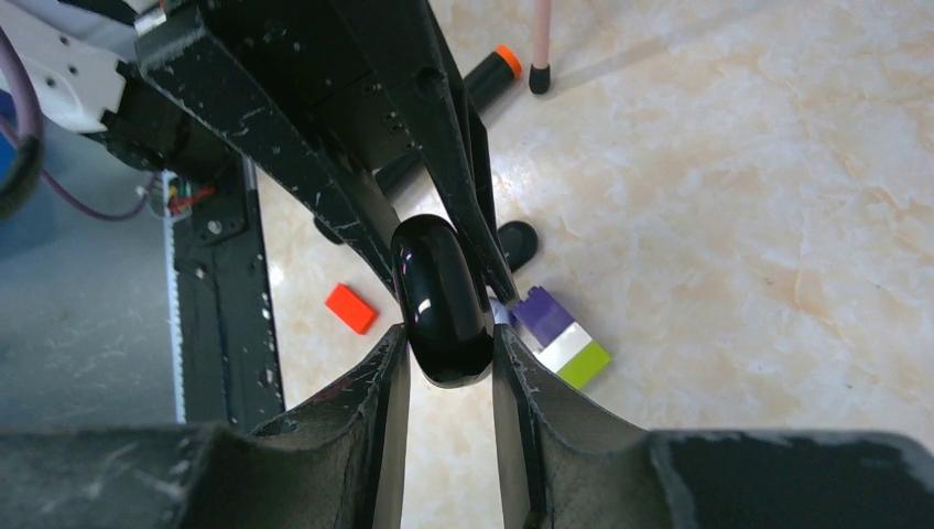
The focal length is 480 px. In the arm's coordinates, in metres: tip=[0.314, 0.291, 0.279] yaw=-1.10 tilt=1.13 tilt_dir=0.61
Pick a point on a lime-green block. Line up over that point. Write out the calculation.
Lime-green block: at (592, 358)
Going straight down, the gripper lands at: (454, 333)
Offset right in the picture ≈ 0.033 m
Offset up in the picture ≈ 0.003 m
Picture right, in the arm's axes = (cos(yaw), sin(yaw)) = (cos(-1.10), sin(-1.10)) = (0.454, -0.891)
Picture up, in the arm's axes = (-sin(yaw), cos(yaw)) = (0.891, 0.454)
Move = offset right × picture right + offset up × picture up = 0.033 × (0.454, -0.891) + 0.003 × (0.891, 0.454) = (0.018, -0.028) m
Goal = tip + move = (0.314, 0.291) + (0.018, -0.028) = (0.332, 0.263) m
Distance to move = √(0.018² + (-0.028)²) = 0.033 m
Lined up already (within 0.02 m)? 0.033 ≥ 0.02, so no
